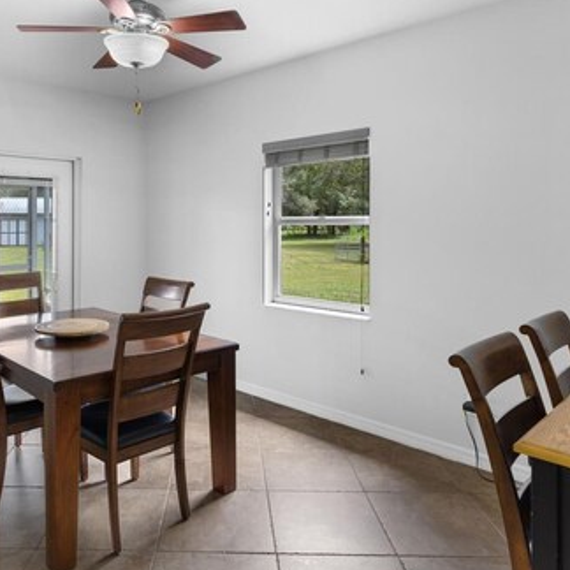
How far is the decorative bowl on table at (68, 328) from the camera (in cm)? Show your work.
Edge pixels: (35, 328), (109, 328)
Actual span ≈ 37.7 cm
Apparent span = 109 − 35 = 74 px
Focal length ≈ 540 px
Distance = focal length × actual span / apparent span = 540 × 37.7 / 74 = 275.1 cm
